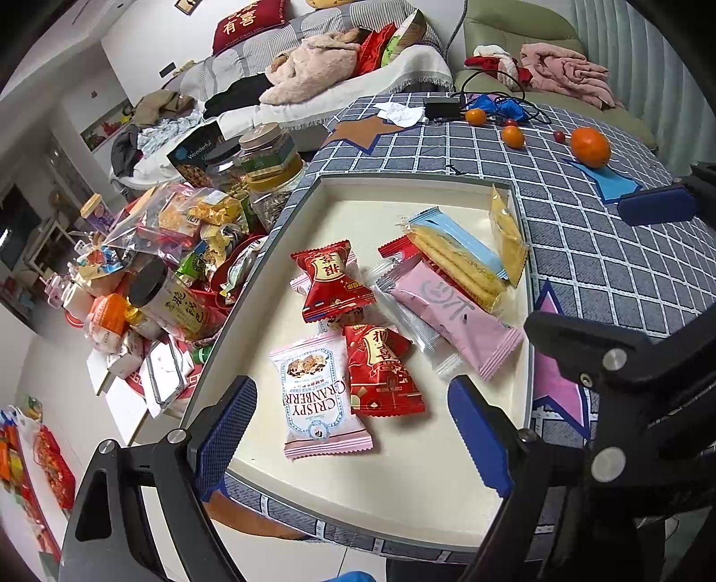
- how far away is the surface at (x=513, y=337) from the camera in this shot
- 14.7 cm
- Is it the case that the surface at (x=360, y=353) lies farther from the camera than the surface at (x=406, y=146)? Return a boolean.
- false
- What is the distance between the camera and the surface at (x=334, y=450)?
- 15.1 cm
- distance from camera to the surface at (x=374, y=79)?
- 88.2 cm
